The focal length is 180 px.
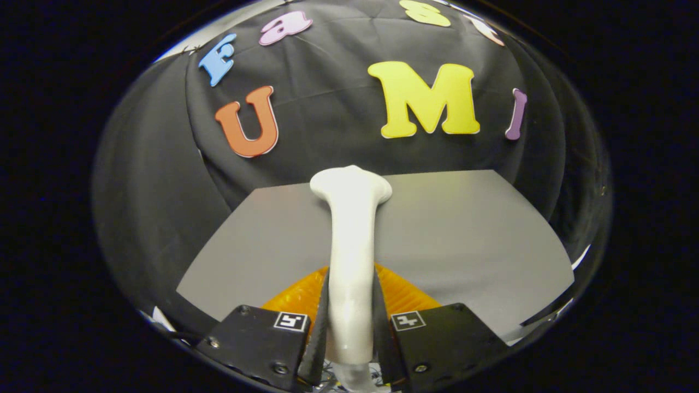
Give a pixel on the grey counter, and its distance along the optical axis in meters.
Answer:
(464,234), 0.174 meters

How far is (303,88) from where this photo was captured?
398 mm

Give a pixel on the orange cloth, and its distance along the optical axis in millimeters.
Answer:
(401, 292), 97 millimeters

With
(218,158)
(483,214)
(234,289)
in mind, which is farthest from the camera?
(218,158)

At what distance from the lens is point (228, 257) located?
0.180 m

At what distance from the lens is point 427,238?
181 mm

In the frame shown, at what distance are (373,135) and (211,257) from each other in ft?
1.771

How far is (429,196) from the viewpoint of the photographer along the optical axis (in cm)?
25.3

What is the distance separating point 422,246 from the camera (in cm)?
17.2

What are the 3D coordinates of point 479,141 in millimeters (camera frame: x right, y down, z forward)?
(470, -254, 497)

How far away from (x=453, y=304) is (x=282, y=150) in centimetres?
60.1

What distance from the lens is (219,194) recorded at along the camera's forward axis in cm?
62.0

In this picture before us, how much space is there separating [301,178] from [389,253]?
0.507 meters

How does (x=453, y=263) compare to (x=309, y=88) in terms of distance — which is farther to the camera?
(x=309, y=88)

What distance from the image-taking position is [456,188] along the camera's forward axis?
0.264 meters

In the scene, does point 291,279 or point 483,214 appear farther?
point 483,214

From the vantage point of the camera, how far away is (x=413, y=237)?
18.7cm

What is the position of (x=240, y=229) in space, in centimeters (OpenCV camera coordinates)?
(-18.2, 5.4, 23.3)

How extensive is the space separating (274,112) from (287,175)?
26.2cm
